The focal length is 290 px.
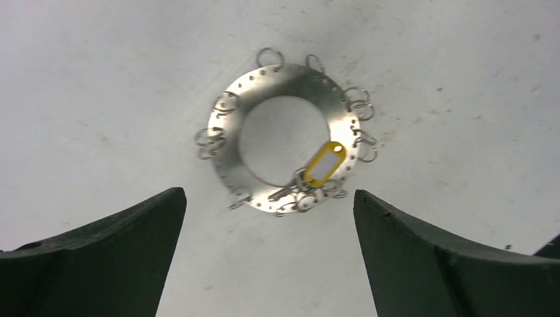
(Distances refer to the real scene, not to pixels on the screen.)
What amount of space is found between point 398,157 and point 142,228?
0.241 m

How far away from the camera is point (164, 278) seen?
12.3 cm

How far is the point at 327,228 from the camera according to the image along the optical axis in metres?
0.293

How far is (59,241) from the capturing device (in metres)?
0.080

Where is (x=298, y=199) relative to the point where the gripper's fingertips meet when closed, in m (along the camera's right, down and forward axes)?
(0.025, 0.020, 0.133)

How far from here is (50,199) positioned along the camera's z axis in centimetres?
26.7

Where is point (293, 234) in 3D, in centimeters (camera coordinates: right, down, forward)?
(1.5, 7.4, 29.2)

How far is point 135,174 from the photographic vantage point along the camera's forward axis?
0.266 meters

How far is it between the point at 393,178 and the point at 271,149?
12.4 cm

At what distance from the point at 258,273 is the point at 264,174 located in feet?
0.364

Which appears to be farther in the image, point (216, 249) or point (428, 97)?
point (216, 249)

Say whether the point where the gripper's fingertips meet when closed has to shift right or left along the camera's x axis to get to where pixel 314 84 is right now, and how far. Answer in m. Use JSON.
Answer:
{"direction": "right", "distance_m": 0.037}

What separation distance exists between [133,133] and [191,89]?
0.216 ft

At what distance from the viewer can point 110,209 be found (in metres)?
0.273

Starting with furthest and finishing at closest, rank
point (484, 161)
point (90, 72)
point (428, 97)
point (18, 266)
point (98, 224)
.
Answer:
point (484, 161) → point (428, 97) → point (90, 72) → point (98, 224) → point (18, 266)

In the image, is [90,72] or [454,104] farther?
[454,104]

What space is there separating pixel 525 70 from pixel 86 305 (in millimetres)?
356

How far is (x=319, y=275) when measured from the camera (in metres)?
0.308

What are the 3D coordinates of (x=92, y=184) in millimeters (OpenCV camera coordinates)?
(-174, 21, 266)

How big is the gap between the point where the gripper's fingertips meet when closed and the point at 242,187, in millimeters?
129

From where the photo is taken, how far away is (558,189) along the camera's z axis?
29.5 centimetres

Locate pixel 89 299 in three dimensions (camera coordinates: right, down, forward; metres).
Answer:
(-0.051, 0.037, 0.076)

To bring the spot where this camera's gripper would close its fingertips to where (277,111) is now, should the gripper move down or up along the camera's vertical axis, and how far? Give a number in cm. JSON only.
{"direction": "up", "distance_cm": 6.2}

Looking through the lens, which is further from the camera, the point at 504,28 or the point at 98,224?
the point at 504,28

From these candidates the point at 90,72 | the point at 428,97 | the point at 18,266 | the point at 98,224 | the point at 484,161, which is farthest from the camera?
the point at 484,161

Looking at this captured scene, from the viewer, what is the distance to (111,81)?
242mm

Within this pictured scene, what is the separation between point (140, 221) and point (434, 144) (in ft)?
0.876
